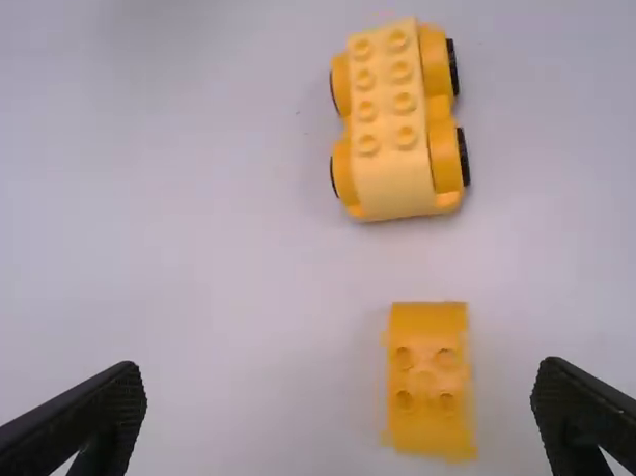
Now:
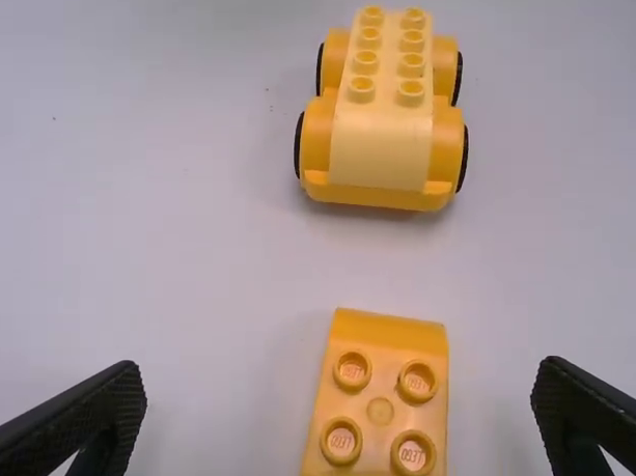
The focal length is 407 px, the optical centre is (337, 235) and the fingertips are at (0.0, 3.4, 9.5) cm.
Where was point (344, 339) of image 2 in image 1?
[398, 335]
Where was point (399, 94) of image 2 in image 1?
[397, 143]
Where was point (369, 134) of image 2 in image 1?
[382, 181]
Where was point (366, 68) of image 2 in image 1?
[368, 119]
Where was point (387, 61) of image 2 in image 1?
[383, 102]
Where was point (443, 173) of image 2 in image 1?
[448, 185]
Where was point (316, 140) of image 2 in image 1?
[346, 180]
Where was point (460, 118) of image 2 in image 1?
[453, 127]
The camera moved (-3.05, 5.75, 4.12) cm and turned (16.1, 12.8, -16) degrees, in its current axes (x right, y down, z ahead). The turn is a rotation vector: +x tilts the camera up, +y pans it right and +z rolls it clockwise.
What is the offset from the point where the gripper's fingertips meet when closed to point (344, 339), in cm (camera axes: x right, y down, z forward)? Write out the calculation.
Same point in image 1: (398, 335)
Lens distortion: small
Corrected for the turn = (398, 335) rotated by (-16.1, -12.8, 16) degrees = (258, 470)
Parallax in y = 470 - 339 = 131 px
Pixels from centre = 470 - 235 = 235 px
Depth = (focal length * move down - pixels from centre * move ahead) / parallax = (407 * 5.75 - 235 * 4.12) / 131 = (2340.25 - 968.2) / 131 = 1372.05 / 131 = 10.5 cm
Right of the camera = (x - centre x) * depth / focal length = (344 - 337) * 10.5 / 407 = 0.2 cm
Down from the camera = (y - centre y) * depth / focal length = (339 - 235) * 10.5 / 407 = 2.7 cm
From the fingertips = (right, down, depth) - fingertips = (0.2, 2.7, 10.5) - (0.0, 3.4, 9.5) = (0.2, -0.7, 1.0) cm
Would closing now pinch that exact spot? maybe
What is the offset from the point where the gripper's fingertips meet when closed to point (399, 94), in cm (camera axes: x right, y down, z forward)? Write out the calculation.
Same point in image 1: (397, 143)
Lens distortion: small
Corrected for the turn = (397, 143) rotated by (-16.1, -12.8, 16) degrees = (312, 265)
Parallax in y = 265 - 94 = 171 px
Pixels from centre = 265 - 235 = 30 px
Depth = (focal length * move down - pixels from centre * move ahead) / parallax = (407 * 5.75 - 30 * 4.12) / 171 = (2340.25 - 123.6) / 171 = 2216.65 / 171 = 13.0 cm
Right of the camera = (x - centre x) * depth / focal length = (399 - 337) * 13.0 / 407 = 2.0 cm
Down from the camera = (y - centre y) * depth / focal length = (94 - 235) * 13.0 / 407 = -4.5 cm
From the fingertips = (right, down, depth) - fingertips = (2.0, -4.5, 13.0) - (0.0, 3.4, 9.5) = (2.0, -7.9, 3.5) cm
Would closing now pinch that exact spot? no
